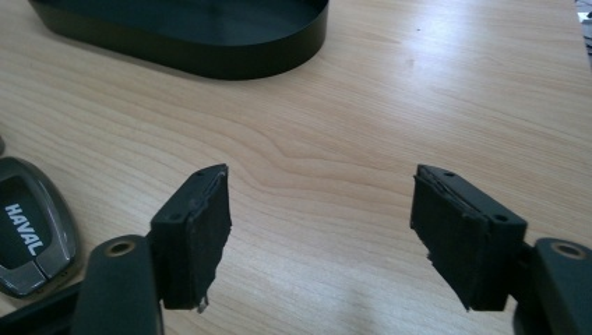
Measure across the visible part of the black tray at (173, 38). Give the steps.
Actual size ≈ 21.4 cm
Opposite edges: (78, 39), (323, 39)
Apparent size = 323 − 78 = 245 px
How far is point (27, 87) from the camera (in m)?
0.23
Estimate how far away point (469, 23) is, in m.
0.29
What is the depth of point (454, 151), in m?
0.19
